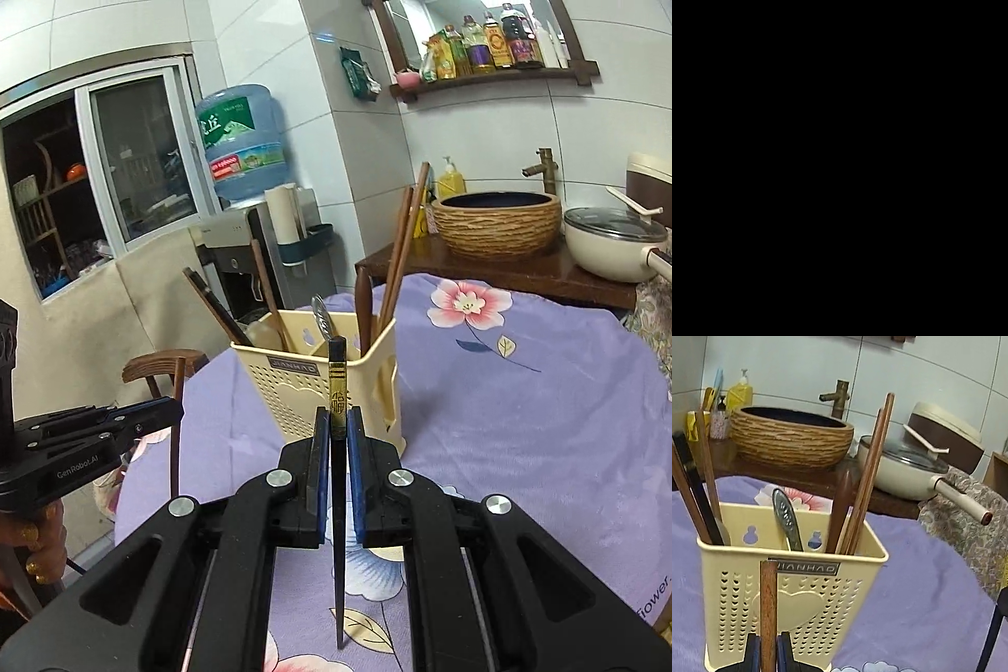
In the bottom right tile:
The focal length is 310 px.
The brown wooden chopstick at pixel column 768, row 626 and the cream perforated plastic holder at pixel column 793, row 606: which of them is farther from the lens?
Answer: cream perforated plastic holder
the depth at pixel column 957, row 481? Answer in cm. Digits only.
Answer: 91.6
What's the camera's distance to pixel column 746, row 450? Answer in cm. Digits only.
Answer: 85.0
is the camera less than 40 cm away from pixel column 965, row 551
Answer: No.
